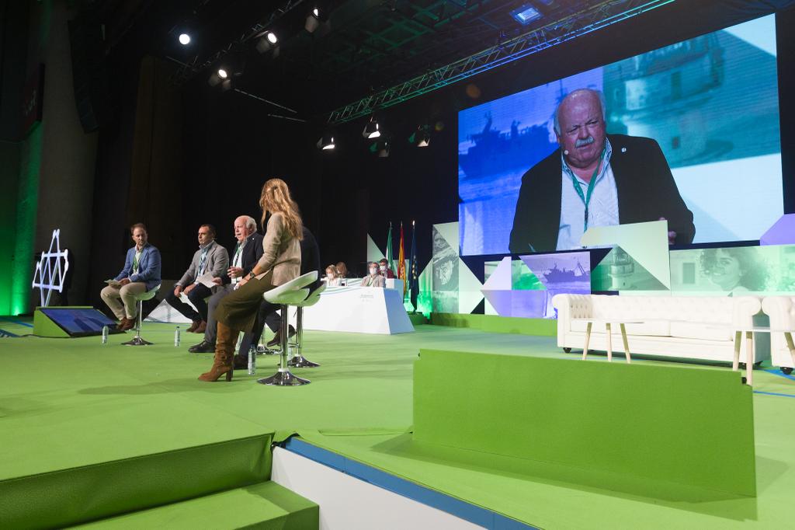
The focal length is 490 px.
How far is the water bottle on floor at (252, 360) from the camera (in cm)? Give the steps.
Endpoints: (252, 345), (251, 375)
Actual size ≈ 20.7 cm
Size in pixels = √((252 - 251)² + (375 - 345)²) = 30 px
Depth = focal length · actual size / size in pixels = 490 · 20.7 / 30 = 338.1 cm
